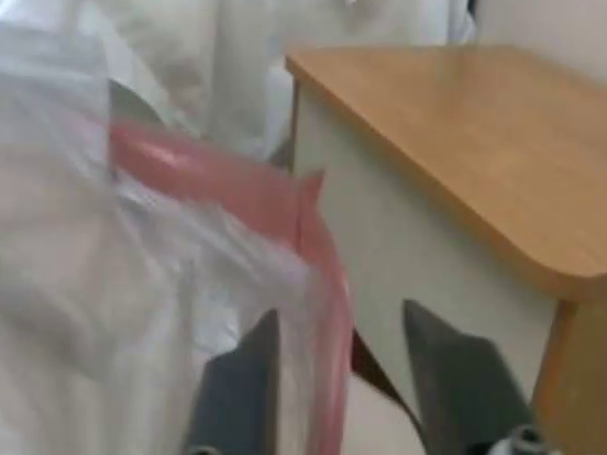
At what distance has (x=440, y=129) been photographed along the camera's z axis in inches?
17.30

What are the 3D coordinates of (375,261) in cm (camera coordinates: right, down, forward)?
(6.3, 2.3, 47.3)

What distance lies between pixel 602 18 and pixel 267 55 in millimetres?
389

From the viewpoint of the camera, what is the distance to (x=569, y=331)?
0.977 feet

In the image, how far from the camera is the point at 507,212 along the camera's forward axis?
1.095ft

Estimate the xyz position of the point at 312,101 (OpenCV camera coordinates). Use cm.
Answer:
(0.9, -9.5, 55.9)

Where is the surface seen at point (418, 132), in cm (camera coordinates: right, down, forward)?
(9.1, -5.5, 43.0)

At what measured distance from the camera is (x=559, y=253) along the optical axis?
300 millimetres

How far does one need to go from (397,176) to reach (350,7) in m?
0.318

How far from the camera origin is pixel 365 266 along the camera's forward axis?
1.613 ft

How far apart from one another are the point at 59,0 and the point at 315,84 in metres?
0.225

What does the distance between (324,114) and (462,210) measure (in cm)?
22.4

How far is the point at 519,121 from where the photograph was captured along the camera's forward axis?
47.8cm

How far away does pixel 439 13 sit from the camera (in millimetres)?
750

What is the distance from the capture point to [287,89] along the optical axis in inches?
26.74

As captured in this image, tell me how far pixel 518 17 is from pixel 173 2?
18.69 inches

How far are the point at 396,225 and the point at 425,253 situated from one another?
0.127 feet

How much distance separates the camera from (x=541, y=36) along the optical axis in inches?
27.65
